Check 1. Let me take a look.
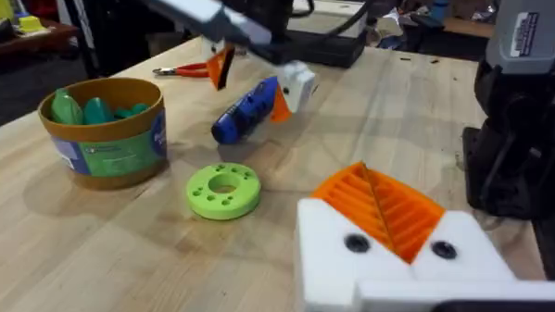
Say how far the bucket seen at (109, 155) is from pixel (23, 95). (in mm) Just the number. 2949
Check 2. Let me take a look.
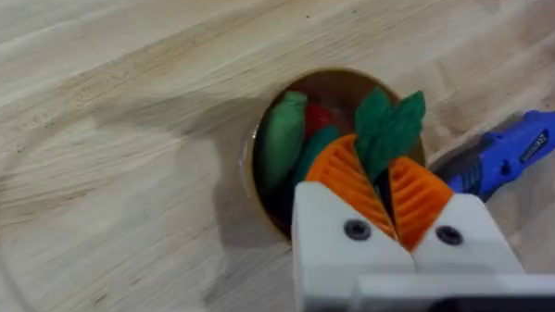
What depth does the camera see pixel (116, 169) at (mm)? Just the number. 297
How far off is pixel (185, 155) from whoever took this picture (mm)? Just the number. 315
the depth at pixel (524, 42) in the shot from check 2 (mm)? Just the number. 457
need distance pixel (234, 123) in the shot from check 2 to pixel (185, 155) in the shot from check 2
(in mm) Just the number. 56
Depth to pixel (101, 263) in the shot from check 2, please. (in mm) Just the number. 282
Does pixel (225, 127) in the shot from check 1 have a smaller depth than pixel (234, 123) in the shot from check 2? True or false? false
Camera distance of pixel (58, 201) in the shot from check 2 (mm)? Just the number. 282
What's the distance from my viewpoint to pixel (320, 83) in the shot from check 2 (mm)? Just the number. 278
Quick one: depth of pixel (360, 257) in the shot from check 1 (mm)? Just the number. 107
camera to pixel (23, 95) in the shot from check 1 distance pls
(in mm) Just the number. 2676
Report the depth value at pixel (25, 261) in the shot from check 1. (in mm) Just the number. 338
